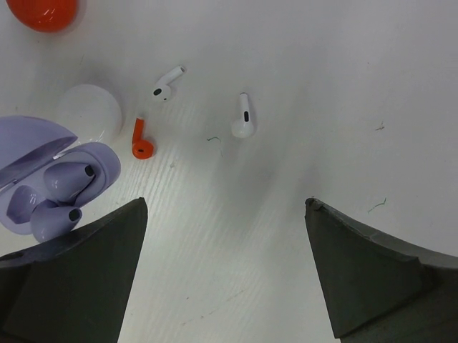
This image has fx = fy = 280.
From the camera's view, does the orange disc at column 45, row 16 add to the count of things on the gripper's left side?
yes

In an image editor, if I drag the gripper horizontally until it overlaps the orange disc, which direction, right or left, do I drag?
left

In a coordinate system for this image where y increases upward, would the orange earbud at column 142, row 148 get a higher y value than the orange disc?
no

